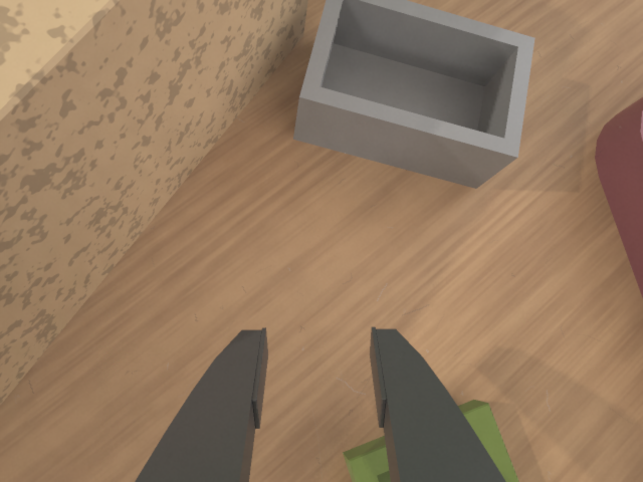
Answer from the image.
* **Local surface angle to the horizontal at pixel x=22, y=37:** 0 deg
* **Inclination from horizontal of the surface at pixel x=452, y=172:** 90 deg
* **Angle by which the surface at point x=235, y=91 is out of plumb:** 0 deg
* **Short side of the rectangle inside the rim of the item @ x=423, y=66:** 4 centimetres
